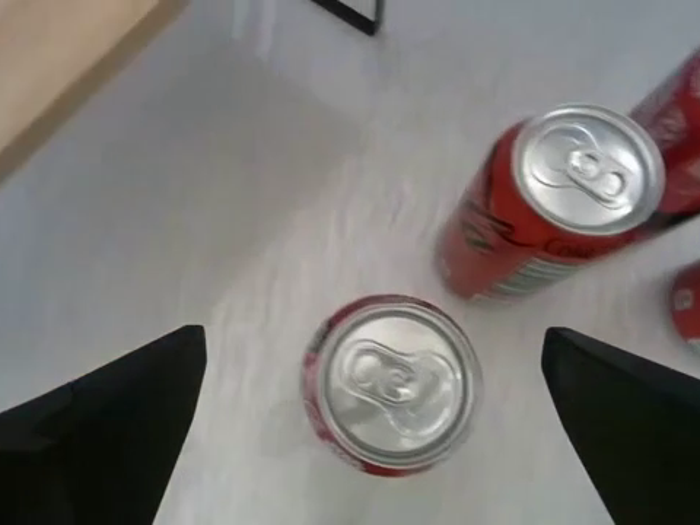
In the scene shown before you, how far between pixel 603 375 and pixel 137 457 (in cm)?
8.2

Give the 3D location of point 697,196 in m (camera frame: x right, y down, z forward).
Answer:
(0.163, -0.031, 0.234)

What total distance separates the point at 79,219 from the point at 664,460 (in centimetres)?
32.7

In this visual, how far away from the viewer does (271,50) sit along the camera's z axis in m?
0.34

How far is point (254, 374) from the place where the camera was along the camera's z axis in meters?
0.28

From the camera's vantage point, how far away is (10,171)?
15.6 cm

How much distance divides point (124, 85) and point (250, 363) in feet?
0.72

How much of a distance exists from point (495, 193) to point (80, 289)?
25.3 cm

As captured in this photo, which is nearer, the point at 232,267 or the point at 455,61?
the point at 232,267

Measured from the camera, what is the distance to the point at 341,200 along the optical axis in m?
0.31

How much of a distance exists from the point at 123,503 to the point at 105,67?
0.15 m

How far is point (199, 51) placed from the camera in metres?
0.34

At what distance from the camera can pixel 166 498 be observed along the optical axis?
25.9 centimetres

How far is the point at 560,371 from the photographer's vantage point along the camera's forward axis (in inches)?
3.91

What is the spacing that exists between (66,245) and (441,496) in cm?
27.8

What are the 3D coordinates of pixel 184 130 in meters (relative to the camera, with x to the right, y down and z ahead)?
(-0.115, -0.092, 0.321)

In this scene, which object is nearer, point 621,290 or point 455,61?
point 621,290

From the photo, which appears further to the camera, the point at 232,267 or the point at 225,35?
the point at 225,35

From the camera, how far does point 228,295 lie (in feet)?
0.95

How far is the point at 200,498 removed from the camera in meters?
0.26

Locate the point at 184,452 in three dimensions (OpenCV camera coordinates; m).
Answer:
(-0.097, 0.111, 0.266)
